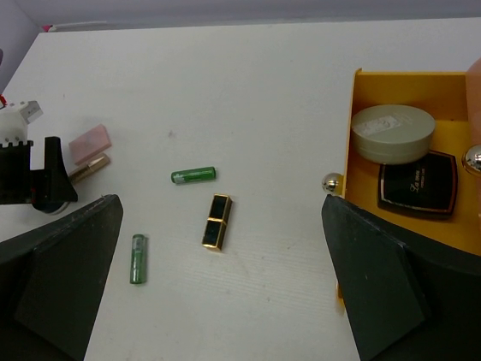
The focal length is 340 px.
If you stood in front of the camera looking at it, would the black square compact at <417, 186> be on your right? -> No.
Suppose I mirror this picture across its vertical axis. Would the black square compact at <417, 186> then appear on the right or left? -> Left.
